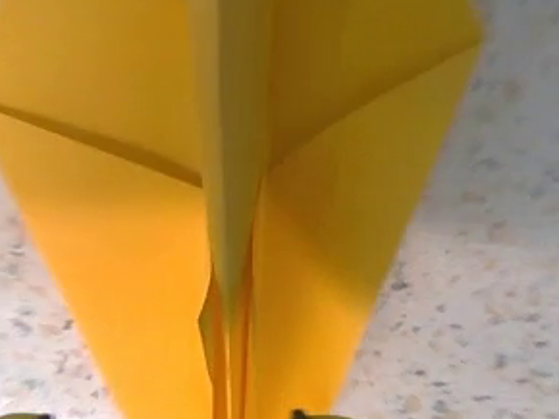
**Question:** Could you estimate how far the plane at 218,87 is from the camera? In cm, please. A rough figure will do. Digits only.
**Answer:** 13

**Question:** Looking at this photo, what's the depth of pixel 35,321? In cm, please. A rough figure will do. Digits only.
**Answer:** 17

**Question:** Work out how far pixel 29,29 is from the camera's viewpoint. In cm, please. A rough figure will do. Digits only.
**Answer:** 16

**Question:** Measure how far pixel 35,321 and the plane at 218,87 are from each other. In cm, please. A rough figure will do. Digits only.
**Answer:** 7

